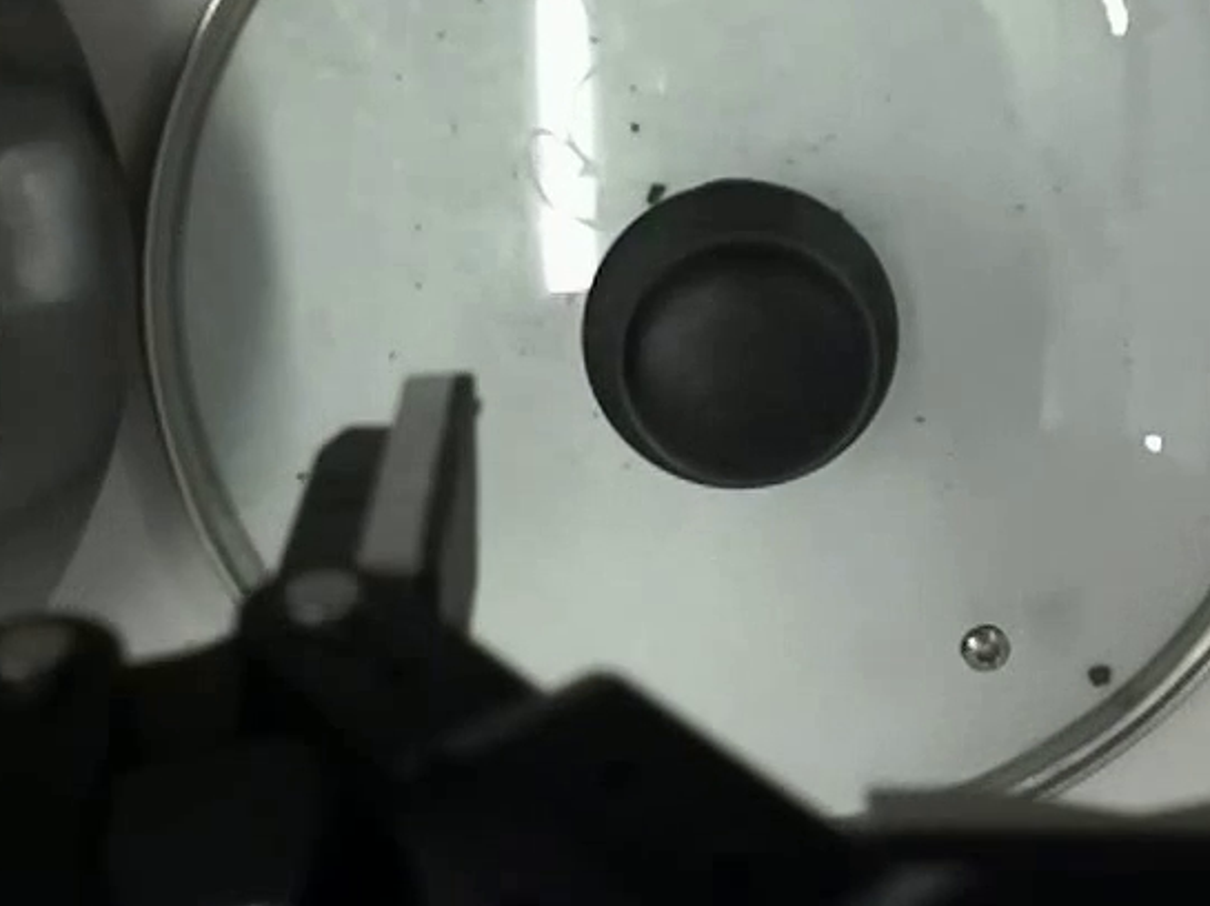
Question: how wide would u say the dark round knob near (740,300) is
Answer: 5.6 centimetres

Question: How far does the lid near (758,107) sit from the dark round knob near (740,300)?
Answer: 6.8 centimetres

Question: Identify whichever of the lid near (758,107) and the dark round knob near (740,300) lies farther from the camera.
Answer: the lid

